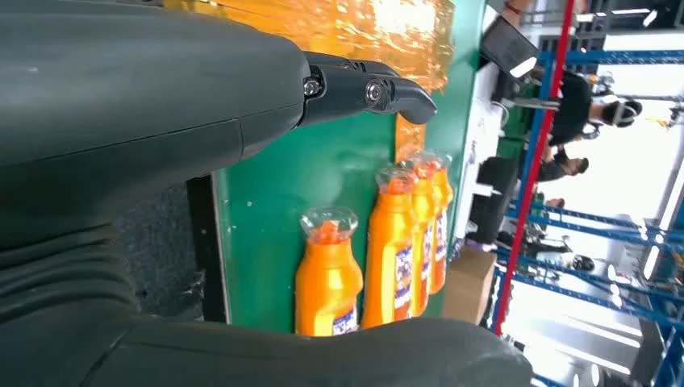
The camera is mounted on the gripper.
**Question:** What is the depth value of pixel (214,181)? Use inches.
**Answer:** 11.9

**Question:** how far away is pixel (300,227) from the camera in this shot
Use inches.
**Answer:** 16.4

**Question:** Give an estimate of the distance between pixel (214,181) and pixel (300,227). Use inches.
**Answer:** 5.5

